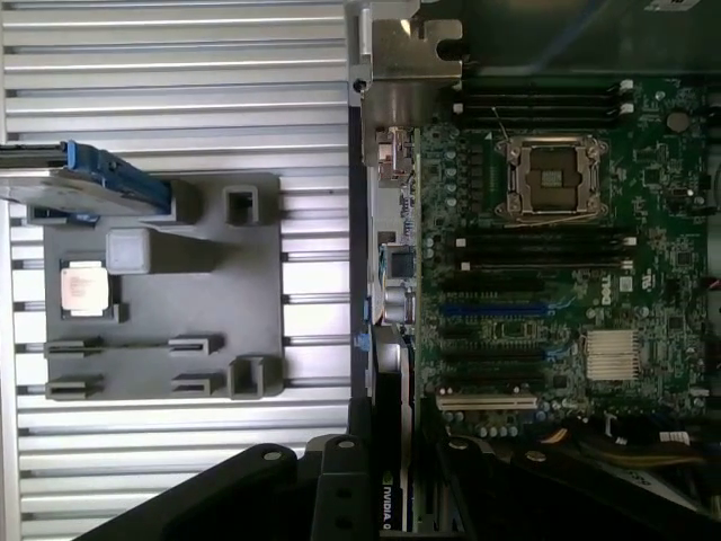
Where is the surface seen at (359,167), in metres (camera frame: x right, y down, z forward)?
(-0.001, -0.094, 0.390)

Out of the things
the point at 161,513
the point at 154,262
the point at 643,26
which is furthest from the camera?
the point at 643,26

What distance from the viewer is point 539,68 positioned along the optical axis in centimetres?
38.1

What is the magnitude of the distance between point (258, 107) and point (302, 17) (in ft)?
0.306

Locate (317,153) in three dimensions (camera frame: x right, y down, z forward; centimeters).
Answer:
(-4.1, -11.3, 41.3)

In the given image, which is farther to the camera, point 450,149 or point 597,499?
point 450,149

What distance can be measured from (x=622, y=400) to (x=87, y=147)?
460 mm

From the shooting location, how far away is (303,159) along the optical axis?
1.356ft

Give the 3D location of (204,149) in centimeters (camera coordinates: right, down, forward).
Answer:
(-14.6, -11.7, 41.3)

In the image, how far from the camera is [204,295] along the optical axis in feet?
1.341

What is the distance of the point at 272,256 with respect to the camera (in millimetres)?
411

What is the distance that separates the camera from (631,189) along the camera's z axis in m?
0.395

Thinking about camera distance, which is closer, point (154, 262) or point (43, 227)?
point (154, 262)

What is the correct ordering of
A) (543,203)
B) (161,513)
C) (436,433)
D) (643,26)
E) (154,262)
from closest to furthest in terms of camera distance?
(161,513) < (436,433) < (154,262) < (643,26) < (543,203)

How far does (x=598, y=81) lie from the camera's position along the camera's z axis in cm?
39.0

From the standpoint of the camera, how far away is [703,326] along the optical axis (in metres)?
0.399

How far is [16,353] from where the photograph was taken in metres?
0.414

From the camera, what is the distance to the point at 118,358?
1.339 feet

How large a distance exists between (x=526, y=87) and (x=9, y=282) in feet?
1.664

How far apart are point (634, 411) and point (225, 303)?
385 millimetres

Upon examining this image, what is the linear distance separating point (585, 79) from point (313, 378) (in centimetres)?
36.4

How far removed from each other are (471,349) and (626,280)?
15.4cm

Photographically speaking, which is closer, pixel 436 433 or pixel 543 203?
pixel 436 433
